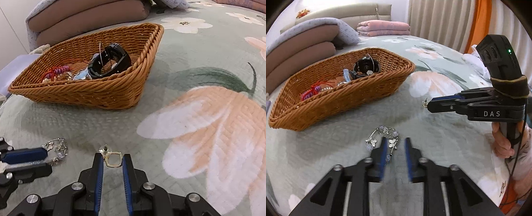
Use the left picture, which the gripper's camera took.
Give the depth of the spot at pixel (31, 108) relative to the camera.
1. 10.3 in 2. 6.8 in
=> 1.
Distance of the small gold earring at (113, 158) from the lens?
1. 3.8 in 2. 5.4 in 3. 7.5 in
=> 2.
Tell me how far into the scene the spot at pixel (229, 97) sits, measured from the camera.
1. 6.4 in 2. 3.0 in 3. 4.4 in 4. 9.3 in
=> 1.
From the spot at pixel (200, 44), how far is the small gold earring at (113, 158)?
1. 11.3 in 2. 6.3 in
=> 1.
